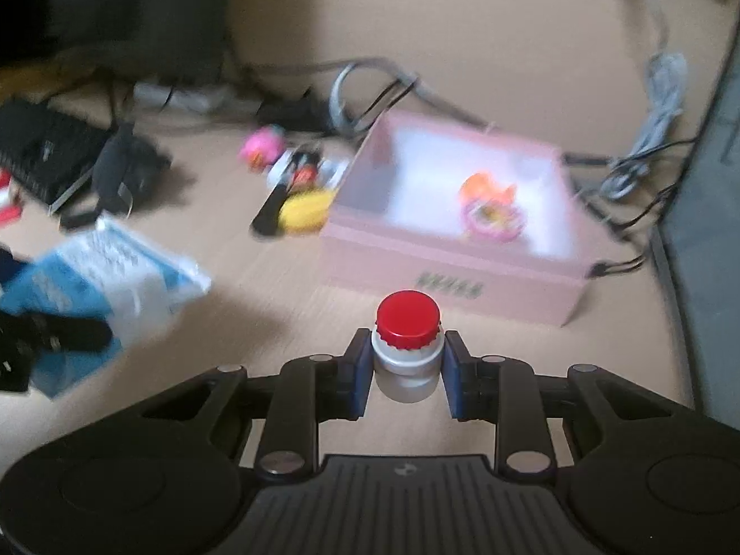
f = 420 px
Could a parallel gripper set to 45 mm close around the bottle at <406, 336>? Yes
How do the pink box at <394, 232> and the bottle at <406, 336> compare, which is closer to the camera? bottle
